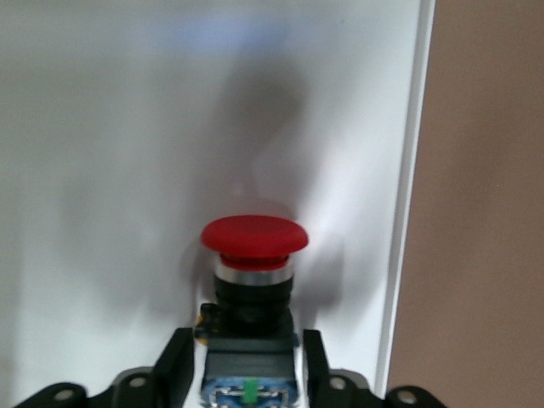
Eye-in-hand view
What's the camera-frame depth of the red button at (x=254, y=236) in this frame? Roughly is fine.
approximately 5 inches
